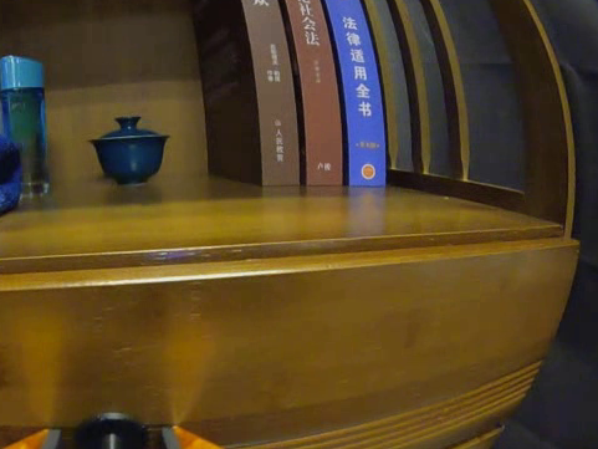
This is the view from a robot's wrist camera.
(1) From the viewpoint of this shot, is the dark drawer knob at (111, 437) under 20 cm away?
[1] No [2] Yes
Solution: [2]
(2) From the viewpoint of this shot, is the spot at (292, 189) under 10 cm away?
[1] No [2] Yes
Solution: [1]
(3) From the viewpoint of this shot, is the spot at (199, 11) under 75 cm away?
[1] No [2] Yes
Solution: [2]
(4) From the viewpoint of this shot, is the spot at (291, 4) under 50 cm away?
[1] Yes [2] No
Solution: [1]
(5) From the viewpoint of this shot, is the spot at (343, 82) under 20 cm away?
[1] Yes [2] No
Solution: [2]
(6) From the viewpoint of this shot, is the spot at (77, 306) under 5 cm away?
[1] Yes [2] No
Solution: [2]
